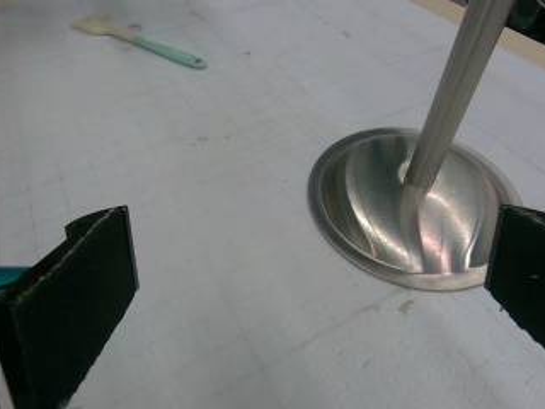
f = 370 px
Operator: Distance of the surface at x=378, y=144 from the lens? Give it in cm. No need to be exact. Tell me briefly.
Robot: Around 29 centimetres.
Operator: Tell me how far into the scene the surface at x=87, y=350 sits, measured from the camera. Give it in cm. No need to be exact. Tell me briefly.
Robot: Approximately 7 centimetres.
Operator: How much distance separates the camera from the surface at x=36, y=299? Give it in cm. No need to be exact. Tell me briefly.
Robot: Roughly 6 centimetres from the viewpoint.
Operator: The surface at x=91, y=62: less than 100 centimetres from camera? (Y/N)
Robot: Y
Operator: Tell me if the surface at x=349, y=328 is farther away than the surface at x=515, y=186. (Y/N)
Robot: N
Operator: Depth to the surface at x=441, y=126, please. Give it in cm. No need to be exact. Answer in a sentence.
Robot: It's 21 centimetres away.
